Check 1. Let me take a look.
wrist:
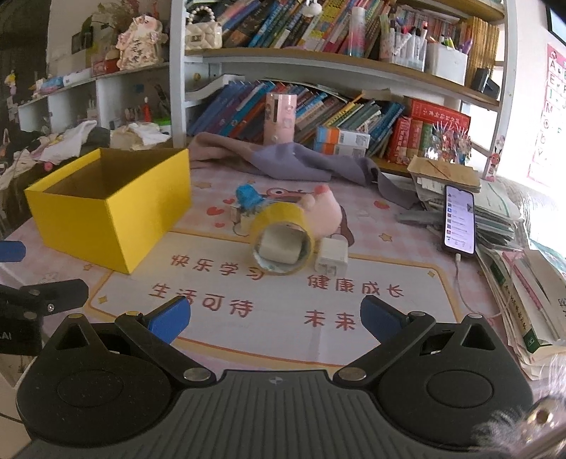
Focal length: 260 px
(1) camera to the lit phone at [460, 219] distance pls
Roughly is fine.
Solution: roughly 42 cm
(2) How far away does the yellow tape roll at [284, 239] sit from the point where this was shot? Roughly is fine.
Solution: roughly 34 cm
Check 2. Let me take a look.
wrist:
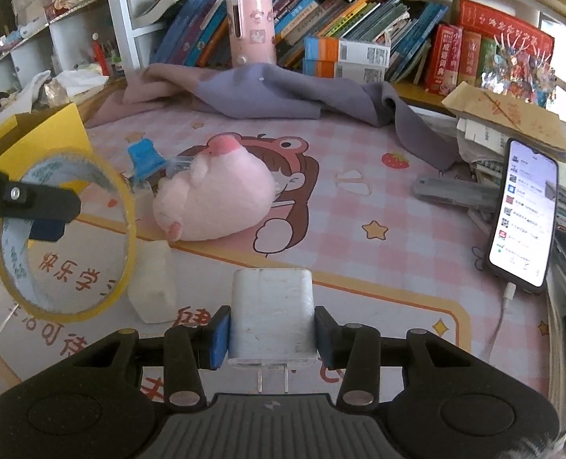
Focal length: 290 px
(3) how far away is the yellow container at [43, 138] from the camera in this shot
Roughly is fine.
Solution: roughly 25 cm
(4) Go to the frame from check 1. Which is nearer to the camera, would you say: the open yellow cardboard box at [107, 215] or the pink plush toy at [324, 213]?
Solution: the open yellow cardboard box
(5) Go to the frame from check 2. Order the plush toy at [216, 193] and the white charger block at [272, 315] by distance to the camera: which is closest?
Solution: the white charger block
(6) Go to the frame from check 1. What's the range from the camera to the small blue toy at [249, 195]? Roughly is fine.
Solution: roughly 44 cm
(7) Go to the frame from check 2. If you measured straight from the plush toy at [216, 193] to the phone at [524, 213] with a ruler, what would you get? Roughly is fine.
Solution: roughly 29 cm
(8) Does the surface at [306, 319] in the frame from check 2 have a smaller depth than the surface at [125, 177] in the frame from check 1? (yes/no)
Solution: yes
